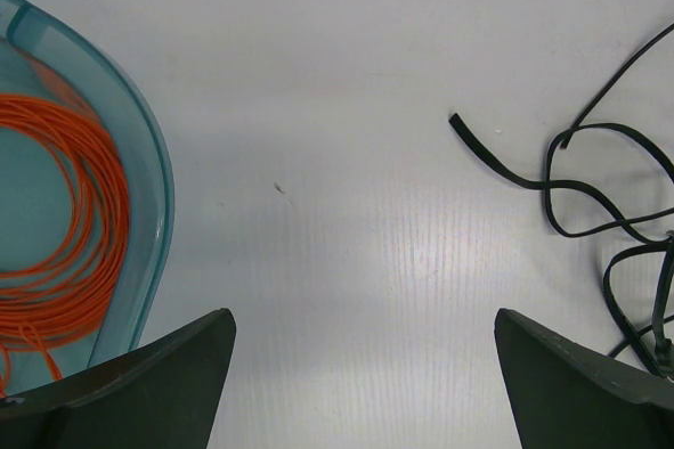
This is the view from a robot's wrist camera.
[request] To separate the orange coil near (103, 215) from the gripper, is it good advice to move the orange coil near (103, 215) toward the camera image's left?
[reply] yes
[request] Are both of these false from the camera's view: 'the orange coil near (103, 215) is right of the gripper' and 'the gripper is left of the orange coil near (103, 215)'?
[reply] yes
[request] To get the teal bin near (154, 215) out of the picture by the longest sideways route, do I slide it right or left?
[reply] right
